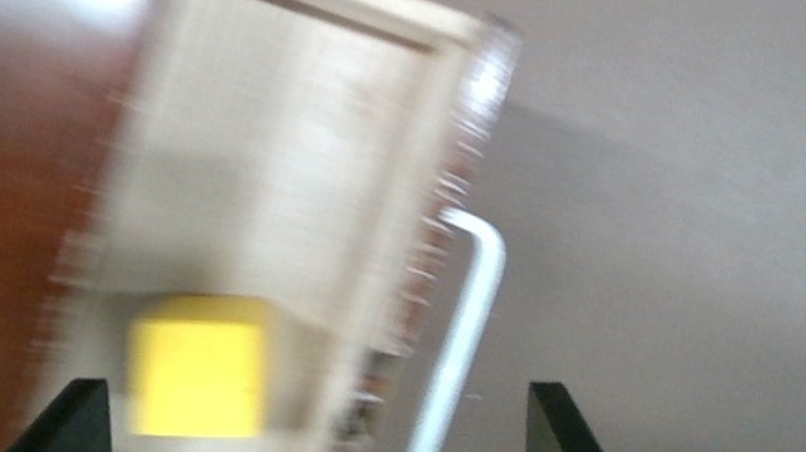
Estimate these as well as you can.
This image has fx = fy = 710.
Query: Gripper needs to go left or right to reach the handle at pixel x=486, y=271?
Result: right
Query: What's the approach-axis offset to the handle at pixel x=486, y=271 from the fingertips, in centimetres?
Result: approximately 29.8 cm
